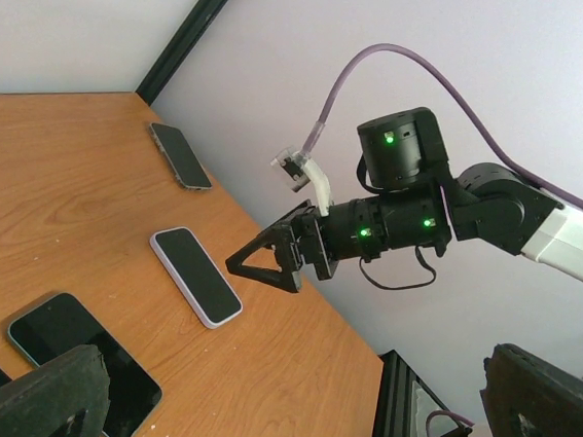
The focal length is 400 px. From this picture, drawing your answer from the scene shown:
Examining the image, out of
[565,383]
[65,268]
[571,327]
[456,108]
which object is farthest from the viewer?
[571,327]

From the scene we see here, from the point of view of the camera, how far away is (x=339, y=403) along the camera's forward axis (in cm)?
60.0

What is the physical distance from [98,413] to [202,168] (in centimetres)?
66.9

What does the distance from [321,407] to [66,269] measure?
38.3cm

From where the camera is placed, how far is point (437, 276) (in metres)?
0.75

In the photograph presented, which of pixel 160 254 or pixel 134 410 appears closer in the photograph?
pixel 134 410

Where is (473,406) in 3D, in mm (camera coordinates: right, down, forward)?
(373, 386, 817)

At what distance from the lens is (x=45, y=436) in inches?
2.87

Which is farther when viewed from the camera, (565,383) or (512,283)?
(512,283)

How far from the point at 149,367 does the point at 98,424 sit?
1.187 feet

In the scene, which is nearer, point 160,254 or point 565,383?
point 565,383

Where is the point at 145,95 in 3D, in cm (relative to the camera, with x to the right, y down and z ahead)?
(-28.8, -24.4, 79.1)

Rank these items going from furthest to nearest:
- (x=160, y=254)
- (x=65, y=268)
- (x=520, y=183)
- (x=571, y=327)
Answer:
(x=571, y=327) > (x=160, y=254) > (x=65, y=268) > (x=520, y=183)

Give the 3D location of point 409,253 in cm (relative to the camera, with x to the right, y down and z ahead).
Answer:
(22.2, 6.6, 75.7)

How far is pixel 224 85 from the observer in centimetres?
76.6

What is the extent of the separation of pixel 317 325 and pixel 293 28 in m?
0.52

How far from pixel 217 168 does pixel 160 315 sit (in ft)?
1.33

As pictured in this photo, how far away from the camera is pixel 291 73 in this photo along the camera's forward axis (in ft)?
2.37

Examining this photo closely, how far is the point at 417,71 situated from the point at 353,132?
0.14m

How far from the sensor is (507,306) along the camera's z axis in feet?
2.41

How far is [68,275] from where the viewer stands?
42.0 cm

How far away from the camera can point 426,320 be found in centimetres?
78.8

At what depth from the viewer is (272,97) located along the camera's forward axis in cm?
74.5
